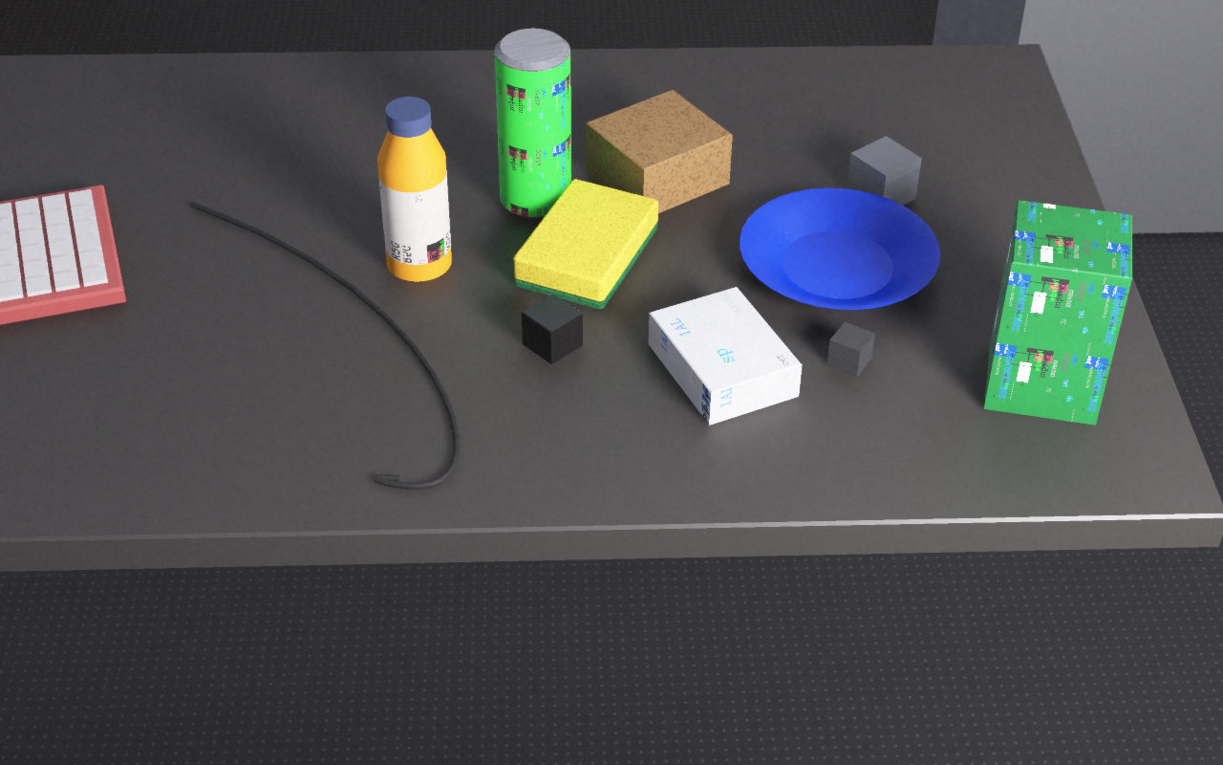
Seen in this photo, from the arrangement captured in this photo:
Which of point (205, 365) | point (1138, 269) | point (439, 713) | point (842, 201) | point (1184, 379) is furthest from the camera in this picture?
point (1138, 269)

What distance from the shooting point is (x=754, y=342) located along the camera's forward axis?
1221 mm

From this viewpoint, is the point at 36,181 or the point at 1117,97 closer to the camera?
the point at 36,181

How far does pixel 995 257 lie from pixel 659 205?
0.25 metres

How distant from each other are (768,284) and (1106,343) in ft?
0.78

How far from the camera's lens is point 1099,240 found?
1154 millimetres

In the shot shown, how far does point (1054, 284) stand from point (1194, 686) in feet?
2.80

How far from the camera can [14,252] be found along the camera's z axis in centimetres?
130.5

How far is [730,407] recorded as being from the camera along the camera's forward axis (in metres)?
1.20

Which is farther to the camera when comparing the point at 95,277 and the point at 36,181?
the point at 36,181

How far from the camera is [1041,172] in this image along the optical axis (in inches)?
55.93

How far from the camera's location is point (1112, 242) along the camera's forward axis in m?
1.15

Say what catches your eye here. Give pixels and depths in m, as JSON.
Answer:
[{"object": "cube", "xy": [552, 328], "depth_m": 1.230}]

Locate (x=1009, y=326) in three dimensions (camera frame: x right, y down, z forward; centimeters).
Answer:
(25.0, -3.5, 116.9)

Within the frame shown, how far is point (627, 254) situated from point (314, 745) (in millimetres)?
712

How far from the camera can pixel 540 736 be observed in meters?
1.79

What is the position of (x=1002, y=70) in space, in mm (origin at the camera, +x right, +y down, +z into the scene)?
(322, -257, 1530)

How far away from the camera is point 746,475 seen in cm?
116.9
